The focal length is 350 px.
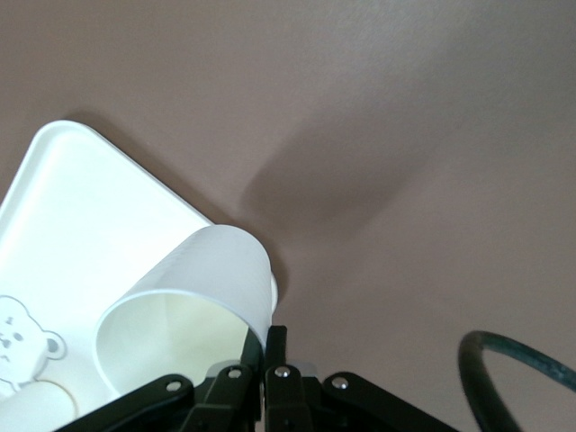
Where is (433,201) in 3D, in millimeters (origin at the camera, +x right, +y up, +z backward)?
(99, 11, -240)

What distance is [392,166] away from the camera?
237mm

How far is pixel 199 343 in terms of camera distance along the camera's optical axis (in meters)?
0.181

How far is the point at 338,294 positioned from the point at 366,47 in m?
0.175

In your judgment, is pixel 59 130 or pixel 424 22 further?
pixel 59 130

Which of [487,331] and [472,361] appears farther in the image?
[487,331]

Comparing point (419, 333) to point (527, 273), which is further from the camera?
point (419, 333)

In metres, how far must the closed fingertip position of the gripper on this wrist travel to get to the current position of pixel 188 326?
0.048

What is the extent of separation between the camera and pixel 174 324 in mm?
180

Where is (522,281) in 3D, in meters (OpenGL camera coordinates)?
(0.165, -0.045, -0.245)

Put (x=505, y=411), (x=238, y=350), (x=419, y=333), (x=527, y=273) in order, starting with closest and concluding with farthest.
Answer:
(x=505, y=411) < (x=238, y=350) < (x=527, y=273) < (x=419, y=333)

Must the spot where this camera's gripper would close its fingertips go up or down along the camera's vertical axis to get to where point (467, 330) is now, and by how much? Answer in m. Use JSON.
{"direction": "down", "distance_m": 0.026}

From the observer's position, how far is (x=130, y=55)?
24.2 centimetres

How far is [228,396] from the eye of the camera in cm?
10.3

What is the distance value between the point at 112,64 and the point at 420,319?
293 mm

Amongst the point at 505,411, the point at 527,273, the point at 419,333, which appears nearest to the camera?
the point at 505,411

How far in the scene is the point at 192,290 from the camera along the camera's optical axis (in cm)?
12.9

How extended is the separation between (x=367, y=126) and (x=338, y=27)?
65 mm

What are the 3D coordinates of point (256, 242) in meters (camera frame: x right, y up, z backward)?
(-0.019, -0.014, -0.202)

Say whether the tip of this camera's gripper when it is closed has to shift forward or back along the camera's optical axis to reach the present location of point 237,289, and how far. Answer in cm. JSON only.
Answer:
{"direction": "back", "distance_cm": 2.2}

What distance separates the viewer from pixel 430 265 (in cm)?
25.2

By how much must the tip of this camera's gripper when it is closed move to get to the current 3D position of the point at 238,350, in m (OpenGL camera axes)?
(-0.016, -0.010, -0.017)

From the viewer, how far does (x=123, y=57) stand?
0.243 m

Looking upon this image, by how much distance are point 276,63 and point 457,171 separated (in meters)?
0.141

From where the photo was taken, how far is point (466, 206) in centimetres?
23.7

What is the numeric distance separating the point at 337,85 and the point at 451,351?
216 mm

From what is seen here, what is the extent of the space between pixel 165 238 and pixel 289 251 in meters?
0.098
